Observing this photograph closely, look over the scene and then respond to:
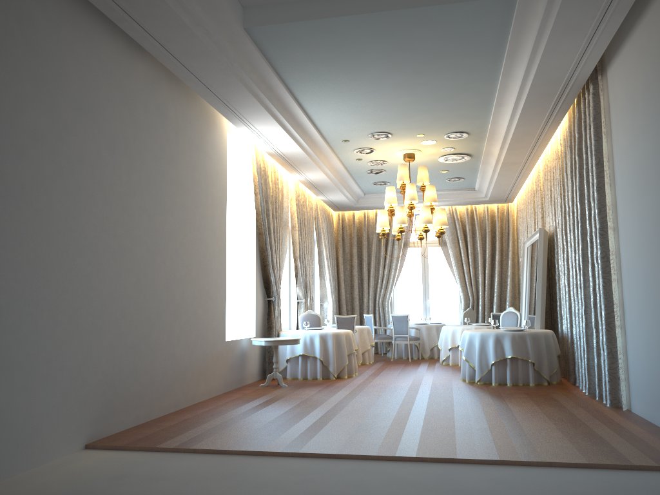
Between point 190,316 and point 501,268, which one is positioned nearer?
point 190,316

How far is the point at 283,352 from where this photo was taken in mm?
10371

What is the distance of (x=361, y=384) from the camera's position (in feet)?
30.7

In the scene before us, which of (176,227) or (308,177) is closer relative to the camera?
(176,227)

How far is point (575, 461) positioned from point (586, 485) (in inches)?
19.5

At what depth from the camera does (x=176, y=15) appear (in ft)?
18.1

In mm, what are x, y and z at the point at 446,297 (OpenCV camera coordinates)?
(4561, 1958, 22410)

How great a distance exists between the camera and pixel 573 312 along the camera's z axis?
8934 millimetres

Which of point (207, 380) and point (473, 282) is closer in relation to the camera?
point (207, 380)

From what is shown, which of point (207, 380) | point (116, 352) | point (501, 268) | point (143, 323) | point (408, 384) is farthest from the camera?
point (501, 268)

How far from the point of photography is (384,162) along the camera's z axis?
39.4 feet

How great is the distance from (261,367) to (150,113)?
5.27 m

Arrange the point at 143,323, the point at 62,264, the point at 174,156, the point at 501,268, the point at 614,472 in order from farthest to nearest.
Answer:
the point at 501,268
the point at 174,156
the point at 143,323
the point at 62,264
the point at 614,472

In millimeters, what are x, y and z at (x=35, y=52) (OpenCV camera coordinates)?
(-2490, -1647, 4827)

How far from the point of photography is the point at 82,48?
18.0 feet

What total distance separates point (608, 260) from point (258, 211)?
5.75m

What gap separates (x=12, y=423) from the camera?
4.43 meters

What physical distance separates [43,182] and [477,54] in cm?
511

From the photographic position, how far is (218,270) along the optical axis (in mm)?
8552

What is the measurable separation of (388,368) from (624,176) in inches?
262

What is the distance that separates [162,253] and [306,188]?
23.7ft

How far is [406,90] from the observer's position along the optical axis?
8.17 metres

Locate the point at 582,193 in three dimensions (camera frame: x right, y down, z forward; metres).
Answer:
(3.57, -0.76, 8.09)
